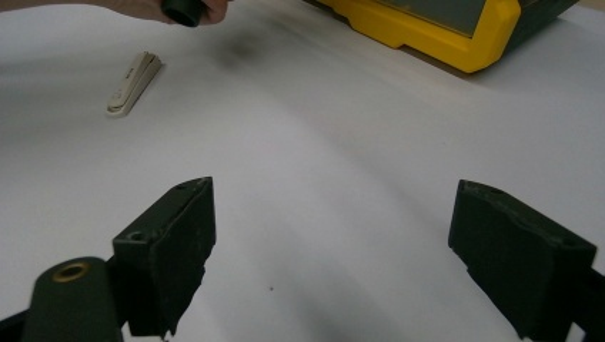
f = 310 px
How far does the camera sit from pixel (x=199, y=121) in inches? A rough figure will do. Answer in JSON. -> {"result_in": 9}
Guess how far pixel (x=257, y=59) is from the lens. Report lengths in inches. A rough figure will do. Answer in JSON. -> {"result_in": 11}
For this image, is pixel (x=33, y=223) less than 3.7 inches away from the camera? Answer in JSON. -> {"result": false}
